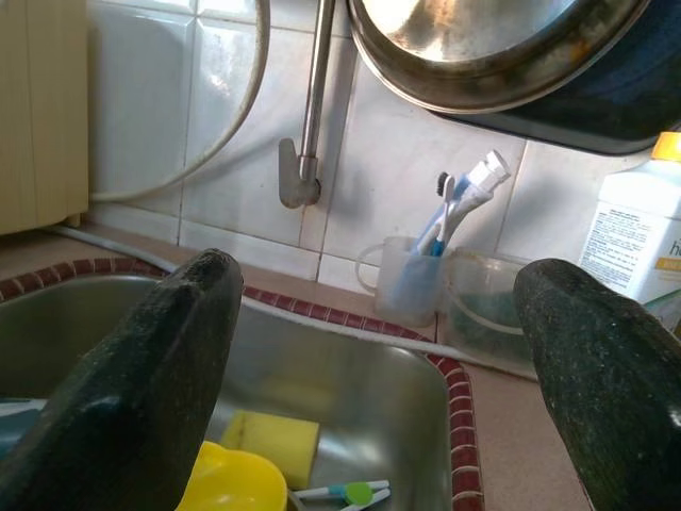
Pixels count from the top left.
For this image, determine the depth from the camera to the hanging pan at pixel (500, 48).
35.0 centimetres
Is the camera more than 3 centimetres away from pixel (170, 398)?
Yep
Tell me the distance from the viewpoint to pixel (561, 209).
44.7 centimetres
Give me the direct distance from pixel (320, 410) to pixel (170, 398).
42.0 centimetres
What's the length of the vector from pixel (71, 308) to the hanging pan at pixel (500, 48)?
46.8 centimetres
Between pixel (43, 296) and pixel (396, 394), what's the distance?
35.2 centimetres
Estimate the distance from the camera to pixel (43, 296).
40.8 centimetres
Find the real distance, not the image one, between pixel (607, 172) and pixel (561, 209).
5.5 centimetres
